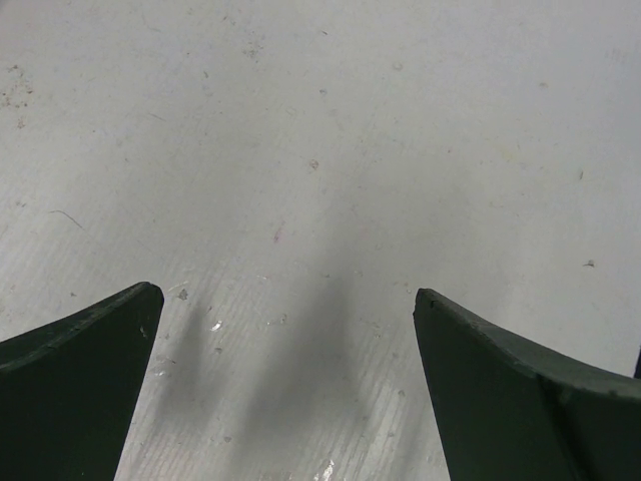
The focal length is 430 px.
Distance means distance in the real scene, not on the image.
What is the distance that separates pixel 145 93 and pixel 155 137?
0.087ft

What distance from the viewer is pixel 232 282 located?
20.9cm

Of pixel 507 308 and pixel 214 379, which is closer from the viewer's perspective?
pixel 214 379

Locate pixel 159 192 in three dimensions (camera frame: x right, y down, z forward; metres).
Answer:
(-0.081, -0.024, 0.215)

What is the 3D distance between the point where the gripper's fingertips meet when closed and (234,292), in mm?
66

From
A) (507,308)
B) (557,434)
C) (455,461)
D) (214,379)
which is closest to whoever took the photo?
(557,434)

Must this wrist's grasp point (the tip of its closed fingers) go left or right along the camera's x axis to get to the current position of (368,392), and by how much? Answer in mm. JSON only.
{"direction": "right", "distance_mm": 35}

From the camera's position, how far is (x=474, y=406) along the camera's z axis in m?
0.098

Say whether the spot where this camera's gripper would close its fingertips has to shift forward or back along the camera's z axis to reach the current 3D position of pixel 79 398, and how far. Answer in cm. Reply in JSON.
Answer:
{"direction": "back", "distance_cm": 5.5}

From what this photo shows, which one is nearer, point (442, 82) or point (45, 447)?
point (45, 447)

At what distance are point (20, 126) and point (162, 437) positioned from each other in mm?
170

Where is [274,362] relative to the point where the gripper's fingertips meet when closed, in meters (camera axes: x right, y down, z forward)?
(-0.009, 0.038, 0.054)

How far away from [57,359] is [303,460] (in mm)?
140

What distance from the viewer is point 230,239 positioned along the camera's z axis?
21.4 centimetres

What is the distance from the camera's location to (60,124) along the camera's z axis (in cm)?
21.7

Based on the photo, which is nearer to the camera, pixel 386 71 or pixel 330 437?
pixel 330 437

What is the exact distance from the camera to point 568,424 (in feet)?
0.209

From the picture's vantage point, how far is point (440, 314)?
121mm

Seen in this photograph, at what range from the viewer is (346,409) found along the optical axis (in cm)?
20.2

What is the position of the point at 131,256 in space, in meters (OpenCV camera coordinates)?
(-0.092, 0.008, 0.206)

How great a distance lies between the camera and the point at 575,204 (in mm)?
242

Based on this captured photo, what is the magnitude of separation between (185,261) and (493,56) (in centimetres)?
21.0

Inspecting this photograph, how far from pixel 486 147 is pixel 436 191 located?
0.134 feet

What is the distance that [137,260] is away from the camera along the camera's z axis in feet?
0.674

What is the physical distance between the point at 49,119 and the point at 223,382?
161 millimetres

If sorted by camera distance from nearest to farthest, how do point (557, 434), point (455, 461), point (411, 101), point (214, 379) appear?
point (557, 434) < point (455, 461) < point (214, 379) < point (411, 101)

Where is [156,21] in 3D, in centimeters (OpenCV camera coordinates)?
(-9.1, -12.2, 23.7)
